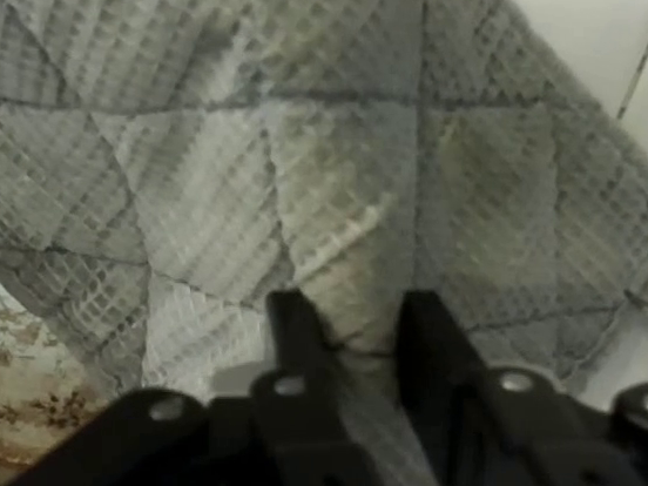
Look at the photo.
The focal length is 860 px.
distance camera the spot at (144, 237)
Its depth is about 177 millimetres.
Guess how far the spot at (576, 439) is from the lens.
Around 112 millimetres.
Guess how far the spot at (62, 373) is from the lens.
Somewhere near 231 millimetres.
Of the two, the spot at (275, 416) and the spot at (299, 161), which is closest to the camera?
It looks like the spot at (275, 416) is nearer.
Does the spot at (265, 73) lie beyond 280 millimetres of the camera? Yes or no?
no
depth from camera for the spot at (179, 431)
114 millimetres or so.
